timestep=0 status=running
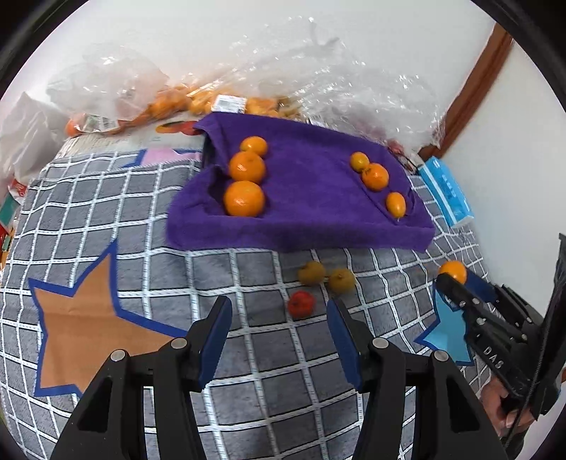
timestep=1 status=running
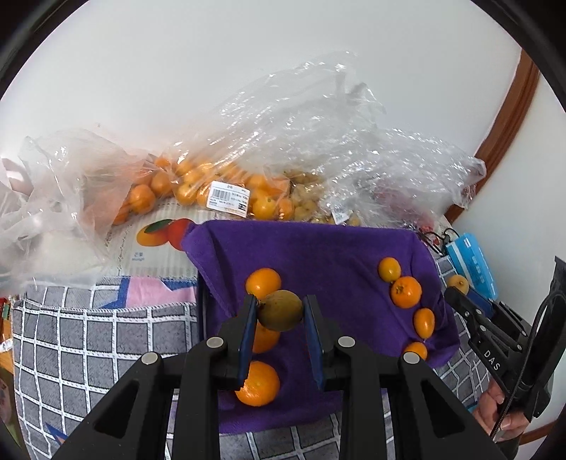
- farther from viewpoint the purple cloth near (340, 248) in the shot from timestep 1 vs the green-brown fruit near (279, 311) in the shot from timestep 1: purple cloth
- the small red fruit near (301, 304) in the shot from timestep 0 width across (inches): 1.0
